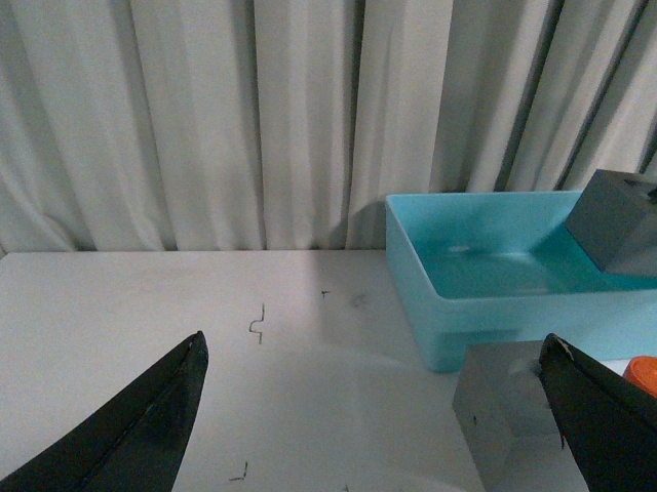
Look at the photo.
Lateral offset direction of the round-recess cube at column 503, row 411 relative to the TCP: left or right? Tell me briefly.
Right!

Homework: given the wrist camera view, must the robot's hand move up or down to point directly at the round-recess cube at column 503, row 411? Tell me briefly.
Needs to go down.

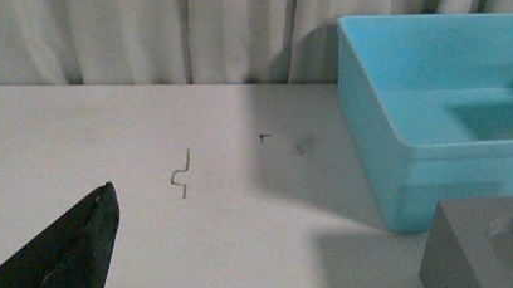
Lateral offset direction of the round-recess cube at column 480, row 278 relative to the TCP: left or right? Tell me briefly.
Right!

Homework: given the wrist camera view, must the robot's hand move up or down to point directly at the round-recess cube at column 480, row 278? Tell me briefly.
Needs to go down.

